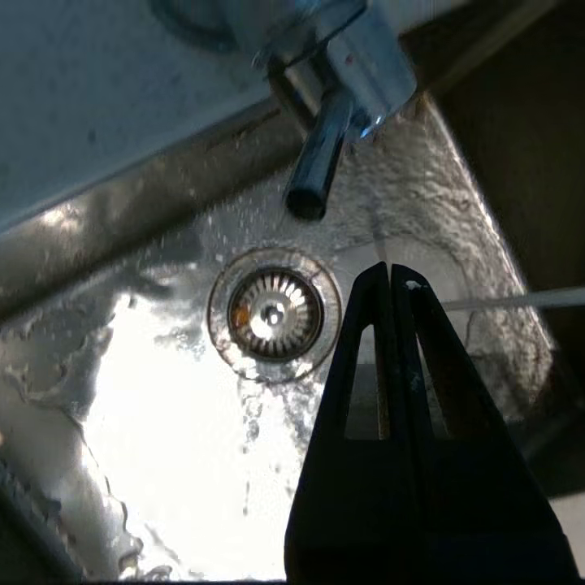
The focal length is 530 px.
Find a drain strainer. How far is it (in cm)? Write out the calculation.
Pixel: (272, 297)
Opposite edges: (274, 249), (274, 381)
Size in pixels = 381 - 249 = 132 px
True size ≈ 11.4 cm
Distance from the camera = focal length × true size / size in pixels = 530 × 11.4 / 132 = 45.8 cm
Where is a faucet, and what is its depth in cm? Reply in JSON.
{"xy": [323, 47], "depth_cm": 16.1}
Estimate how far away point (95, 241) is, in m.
0.39
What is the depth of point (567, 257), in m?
0.48
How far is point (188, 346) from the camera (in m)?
0.43
